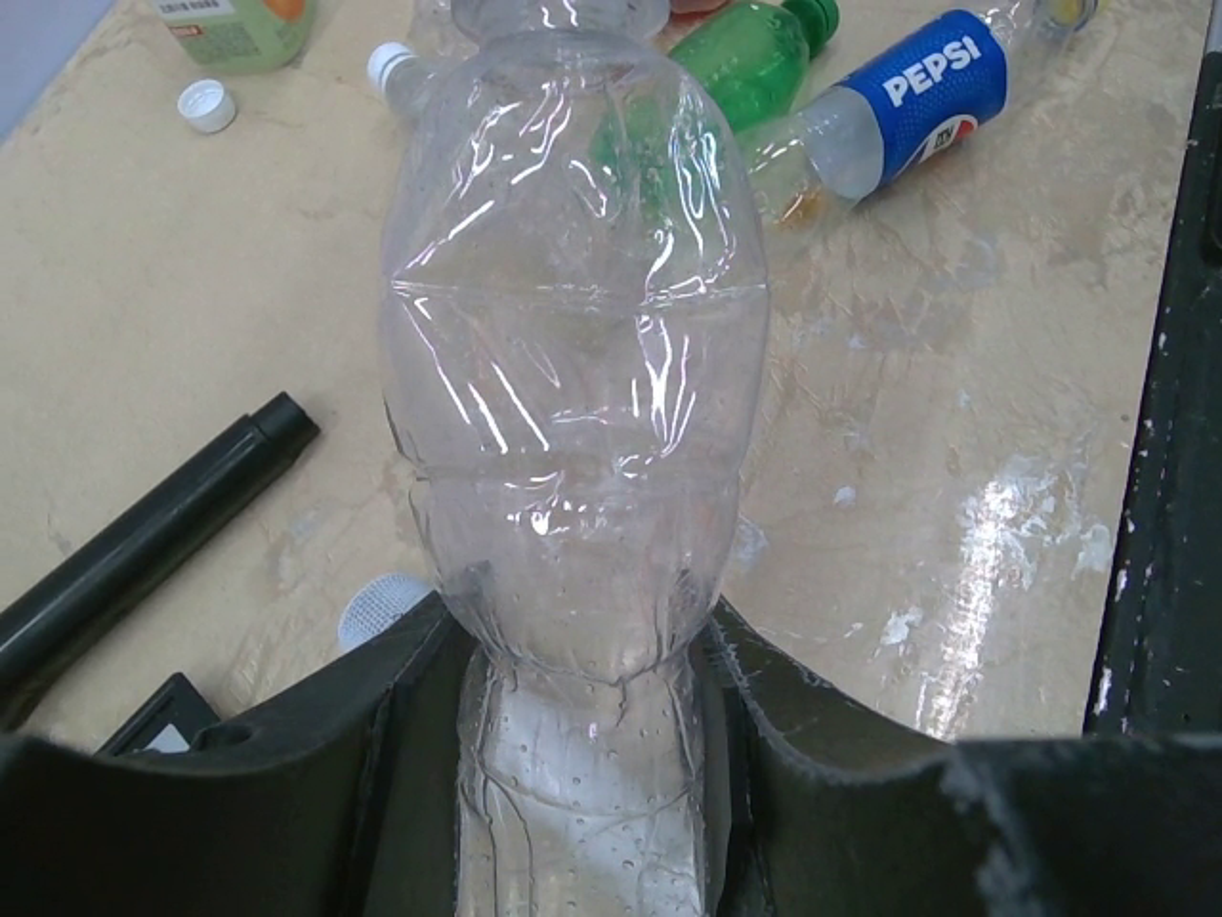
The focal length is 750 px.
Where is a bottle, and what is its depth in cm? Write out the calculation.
Position in the image: (978, 62)
Edges: (893, 47), (952, 143)
Apparent span = √((952 − 893)² + (143 − 47)²) = 113 px
Actual span ≈ 5.2 cm
Depth = focal length × actual span / apparent span = 750 × 5.2 / 113 = 34.5 cm
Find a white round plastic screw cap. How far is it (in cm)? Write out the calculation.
Position in the image: (392, 593)
Edges: (339, 637), (413, 577)
Apparent span = √((413 − 339)² + (637 − 577)²) = 95 px
Actual span ≈ 3.6 cm
Depth = focal length × actual span / apparent span = 750 × 3.6 / 95 = 28.4 cm
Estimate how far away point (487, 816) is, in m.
0.10
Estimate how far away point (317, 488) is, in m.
0.36
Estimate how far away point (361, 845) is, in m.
0.08
